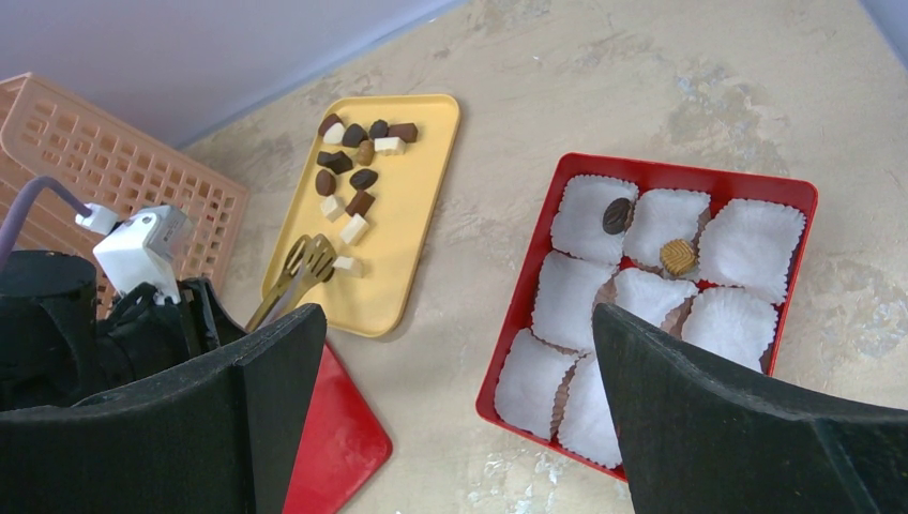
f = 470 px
Q1. Right or left: which way to slide the gripper toward the yellow tray near (364, 302)?
A1. Left.

Q2. Where is the dark round chocolate near (616, 214) left-right relative to the gripper fingers, and how far? Round it.
A2. Right by 0.14 m.

Q3. distance left right from fingers to the red box near (653, 176)? Round it.
A3. Right by 0.17 m.

Q4. If the end effector travels 0.1 m straight along where it's pointed, does it stop short of the yellow tray near (364, 302)? (Y/N)
A4. Y.

